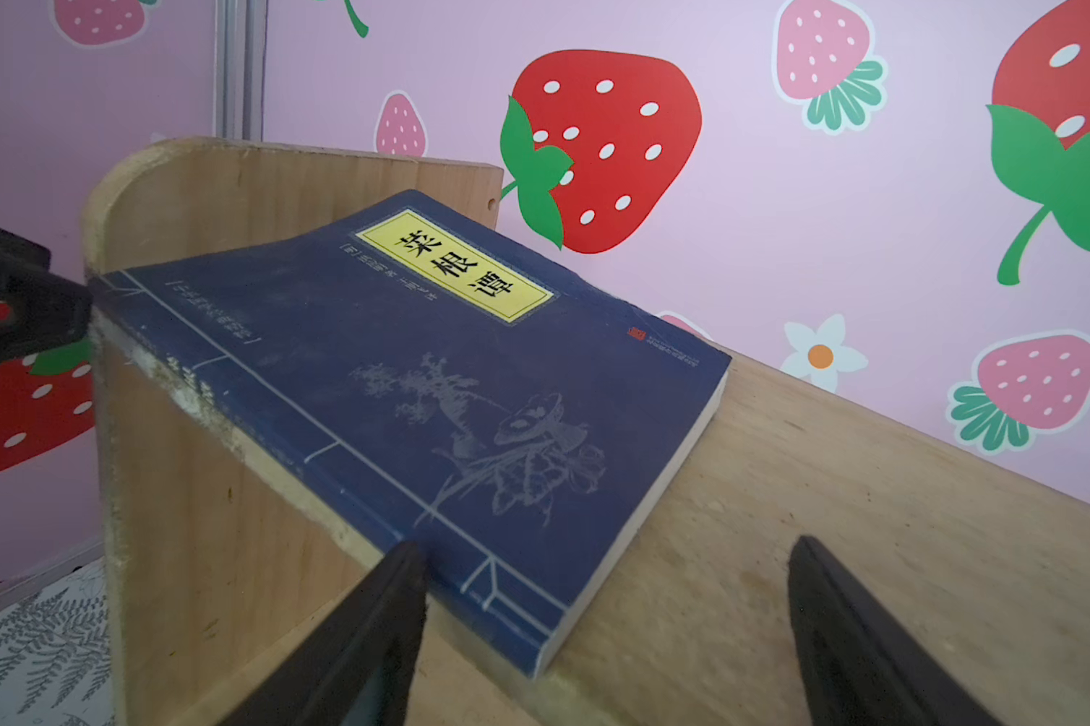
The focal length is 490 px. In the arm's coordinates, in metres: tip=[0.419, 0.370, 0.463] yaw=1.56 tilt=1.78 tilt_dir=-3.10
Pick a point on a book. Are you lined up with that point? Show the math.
Book: at (481, 406)
Going straight down, the gripper lands at: (581, 644)
Gap right in the picture ≈ -0.036 m
Gap up in the picture ≈ 0.051 m
Picture right, in the arm's axes = (cos(yaw), sin(yaw)) = (cos(1.56), sin(1.56)) = (0.011, 1.000)
Picture up, in the arm's axes = (-sin(yaw), cos(yaw)) = (-1.000, 0.011)
Move = gap right · picture right + gap up · picture up = -0.036 · (0.011, 1.000) + 0.051 · (-1.000, 0.011) = (-0.051, -0.035) m
Goal = tip + move = (0.419, 0.370) + (-0.051, -0.035) = (0.368, 0.335) m
Distance to move = √((-0.051)² + (-0.035)²) = 0.062 m
Lined up (within 0.02 m)? 0.062 ≥ 0.02, so no
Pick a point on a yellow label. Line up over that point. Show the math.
Yellow label: at (405, 238)
Going straight down, the gripper lands at: (581, 644)
Gap right in the picture ≈ -0.096 m
Gap up in the picture ≈ 0.141 m
Picture right, in the arm's axes = (cos(yaw), sin(yaw)) = (cos(1.56), sin(1.56)) = (0.011, 1.000)
Picture up, in the arm's axes = (-sin(yaw), cos(yaw)) = (-1.000, 0.011)
Move = gap right · picture right + gap up · picture up = -0.096 · (0.011, 1.000) + 0.141 · (-1.000, 0.011) = (-0.142, -0.094) m
Goal = tip + move = (0.419, 0.370) + (-0.142, -0.094) = (0.277, 0.276) m
Distance to move = √((-0.142)² + (-0.094)²) = 0.170 m
Lined up already (within 0.02 m)? 0.170 ≥ 0.02, so no
